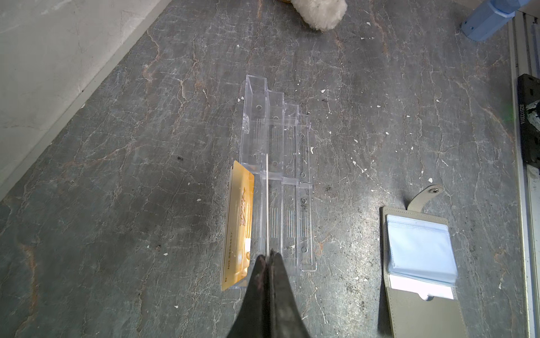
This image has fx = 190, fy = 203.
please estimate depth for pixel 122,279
22.9 cm

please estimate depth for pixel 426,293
25.3 cm

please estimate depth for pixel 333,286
24.9 cm

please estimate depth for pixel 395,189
30.0 cm

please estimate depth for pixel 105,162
26.8 cm

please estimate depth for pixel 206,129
29.8 cm

